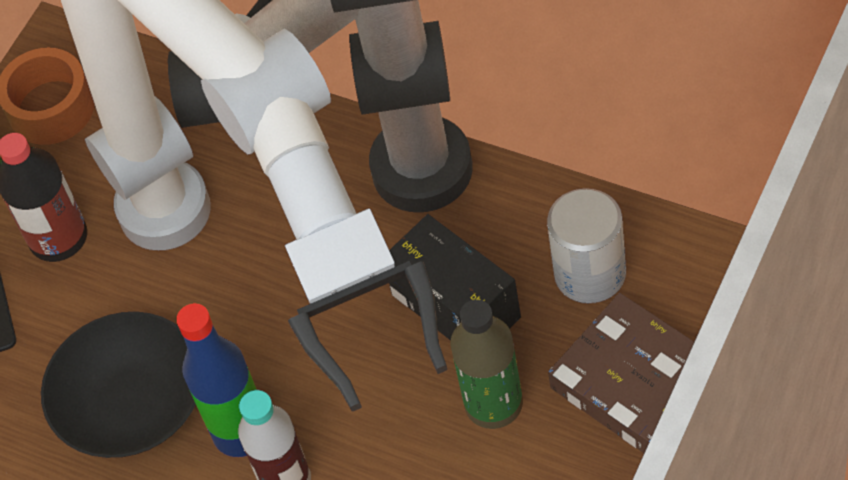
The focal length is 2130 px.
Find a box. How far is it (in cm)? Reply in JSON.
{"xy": [453, 276], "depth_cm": 213.2}
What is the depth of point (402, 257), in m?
2.151
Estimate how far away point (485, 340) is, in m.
2.001
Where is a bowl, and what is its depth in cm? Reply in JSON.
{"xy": [118, 385], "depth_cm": 219.8}
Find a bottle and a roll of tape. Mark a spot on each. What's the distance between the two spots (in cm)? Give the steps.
Bottle: pixel (215, 378), depth ~ 201.5 cm
Roll of tape: pixel (35, 75), depth ~ 240.8 cm
Gap in the image plane ~ 39.9 cm
Depth gap = 240.8 - 201.5 = 39.3 cm
Total distance = sqrt(gap in the image plane**2 + depth gap**2) = sqrt(39.9**2 + 39.3**2) = 56.0 cm
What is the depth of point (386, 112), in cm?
216.1
